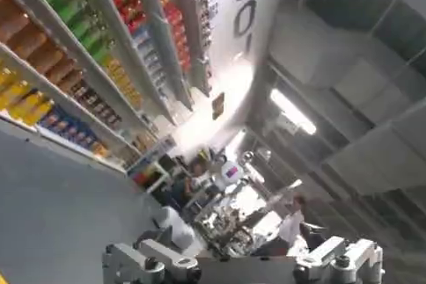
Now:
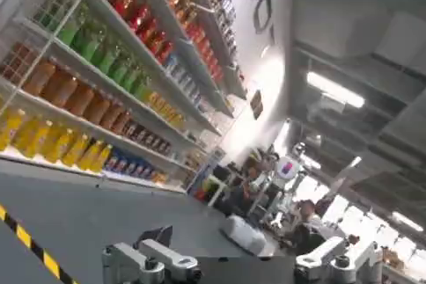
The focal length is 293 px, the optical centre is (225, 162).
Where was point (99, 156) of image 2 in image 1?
[37, 109]
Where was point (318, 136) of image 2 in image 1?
[268, 152]
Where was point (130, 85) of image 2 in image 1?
[90, 44]
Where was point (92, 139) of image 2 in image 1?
[33, 88]
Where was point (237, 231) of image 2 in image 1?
[168, 223]
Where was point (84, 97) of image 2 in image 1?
[34, 39]
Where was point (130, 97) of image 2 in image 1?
[88, 56]
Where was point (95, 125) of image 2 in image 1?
[40, 74]
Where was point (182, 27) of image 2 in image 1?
[160, 3]
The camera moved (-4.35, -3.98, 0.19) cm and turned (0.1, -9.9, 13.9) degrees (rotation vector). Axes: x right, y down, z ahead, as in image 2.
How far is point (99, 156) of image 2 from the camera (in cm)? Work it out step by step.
Match in image 1: (37, 109)
Lens distortion: small
Without the rotation = (37, 109) rotated by (-0.1, 9.9, -13.9) degrees = (95, 151)
Disparity in y = 151 − 156 = -5 px, too small to triangulate
Depth by eye ≈ 223.0 cm
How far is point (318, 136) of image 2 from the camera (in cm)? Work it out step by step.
Match in image 1: (268, 152)
Lens distortion: small
Without the rotation = (268, 152) rotated by (-0.1, 9.9, -13.9) degrees = (317, 135)
Disparity in x = 317 − 318 = -1 px, too small to triangulate
Depth by eye ≈ 732.6 cm
